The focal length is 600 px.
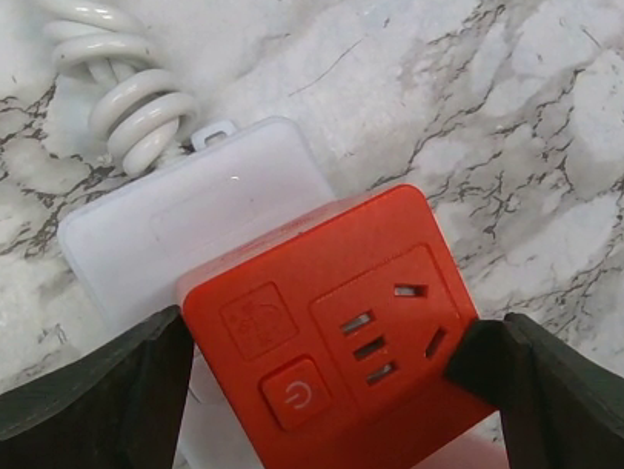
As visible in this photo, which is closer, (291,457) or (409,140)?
(291,457)

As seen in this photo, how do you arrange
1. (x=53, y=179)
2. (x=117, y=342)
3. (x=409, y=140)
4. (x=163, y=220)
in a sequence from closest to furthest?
(x=117, y=342)
(x=163, y=220)
(x=53, y=179)
(x=409, y=140)

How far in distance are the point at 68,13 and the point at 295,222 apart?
0.330ft

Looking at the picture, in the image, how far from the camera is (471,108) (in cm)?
23.3

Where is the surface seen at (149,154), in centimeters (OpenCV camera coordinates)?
(-5.0, -2.5, 19.3)

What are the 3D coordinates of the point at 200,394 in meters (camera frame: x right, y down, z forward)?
(-0.033, 0.048, 0.183)

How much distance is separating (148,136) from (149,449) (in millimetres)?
105

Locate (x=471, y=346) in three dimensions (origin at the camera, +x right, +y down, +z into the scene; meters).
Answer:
(0.036, 0.026, 0.134)

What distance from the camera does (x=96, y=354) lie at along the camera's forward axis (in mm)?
115

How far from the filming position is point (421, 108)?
0.229 metres

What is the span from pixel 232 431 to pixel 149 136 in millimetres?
95

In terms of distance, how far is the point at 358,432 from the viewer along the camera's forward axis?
131 mm

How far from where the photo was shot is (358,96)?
0.737 ft

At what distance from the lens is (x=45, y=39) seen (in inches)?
8.08

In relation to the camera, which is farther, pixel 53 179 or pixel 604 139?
pixel 604 139

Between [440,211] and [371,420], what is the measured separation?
0.116 meters

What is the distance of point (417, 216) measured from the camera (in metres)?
0.137

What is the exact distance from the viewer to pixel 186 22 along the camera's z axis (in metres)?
0.214

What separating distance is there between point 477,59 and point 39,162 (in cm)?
16.2

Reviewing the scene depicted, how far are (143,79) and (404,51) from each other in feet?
0.315

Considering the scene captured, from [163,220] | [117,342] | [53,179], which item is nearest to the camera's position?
[117,342]

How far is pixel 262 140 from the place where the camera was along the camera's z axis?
186mm

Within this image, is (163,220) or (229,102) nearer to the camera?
(163,220)
